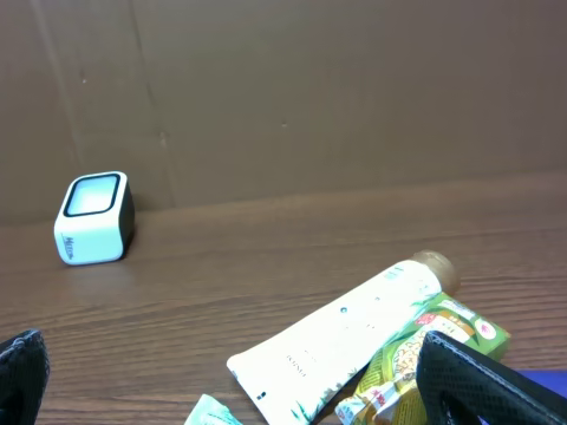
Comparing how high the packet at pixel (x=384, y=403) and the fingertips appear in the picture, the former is lower.
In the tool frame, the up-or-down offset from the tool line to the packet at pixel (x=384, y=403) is 13 cm down.
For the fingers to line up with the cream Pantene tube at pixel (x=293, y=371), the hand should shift 5 cm to the right.
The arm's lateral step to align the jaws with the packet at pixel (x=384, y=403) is 9 cm to the right.
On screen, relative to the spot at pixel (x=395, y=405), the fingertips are higher.
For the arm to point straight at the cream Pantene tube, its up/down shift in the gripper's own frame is 16 cm down.
